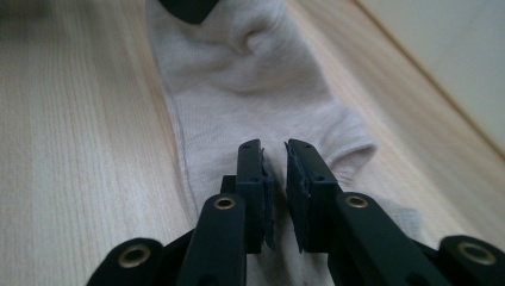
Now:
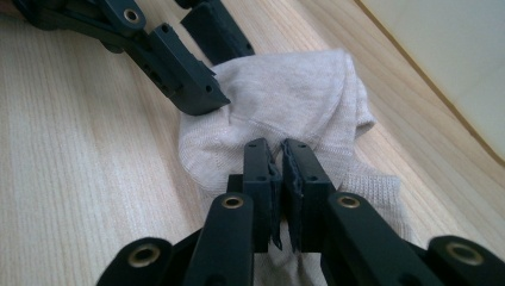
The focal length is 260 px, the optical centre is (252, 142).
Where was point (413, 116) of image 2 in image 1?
[461, 167]
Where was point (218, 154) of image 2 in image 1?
hidden
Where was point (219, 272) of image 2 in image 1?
on the gripper
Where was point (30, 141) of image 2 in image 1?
[52, 190]
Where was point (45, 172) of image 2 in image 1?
[67, 227]
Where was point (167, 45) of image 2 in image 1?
moved
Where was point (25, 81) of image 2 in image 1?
[50, 124]
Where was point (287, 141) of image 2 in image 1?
moved
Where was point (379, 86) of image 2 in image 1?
[420, 132]
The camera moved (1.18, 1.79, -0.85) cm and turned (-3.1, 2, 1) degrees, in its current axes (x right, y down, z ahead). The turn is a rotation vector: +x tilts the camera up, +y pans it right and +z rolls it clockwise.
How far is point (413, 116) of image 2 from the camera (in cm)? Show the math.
In image 1: (461, 167)
Lens distortion: small
With the camera's turn undone = (461, 167) rotated by (3.1, -2, -1) degrees = (446, 149)
Disparity in x = 446 - 413 = 33 px
Pixels from centre = 446 - 252 = 194 px
Depth = (focal length * move right - pixels from centre * move ahead) / disparity = (260 * 1.18 - 194 * (-0.85)) / 33 = (306.8 - (-164.9)) / 33 = 471.7 / 33 = 14.3 cm
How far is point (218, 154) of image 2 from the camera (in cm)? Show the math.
In image 1: hidden, so can't triangulate
Estimated depth ~ 9.6 cm
